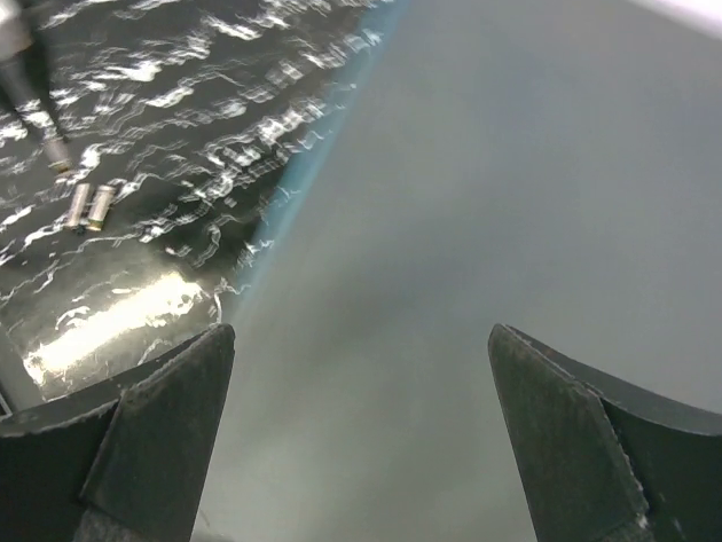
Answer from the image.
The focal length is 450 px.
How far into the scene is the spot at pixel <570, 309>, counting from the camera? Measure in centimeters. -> 26.6 cm
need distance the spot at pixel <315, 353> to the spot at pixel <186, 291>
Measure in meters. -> 0.351 m
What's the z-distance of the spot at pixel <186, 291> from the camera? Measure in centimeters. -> 54.1 cm
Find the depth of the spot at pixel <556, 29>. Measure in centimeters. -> 32.4 cm
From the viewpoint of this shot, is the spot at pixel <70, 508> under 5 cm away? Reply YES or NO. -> NO
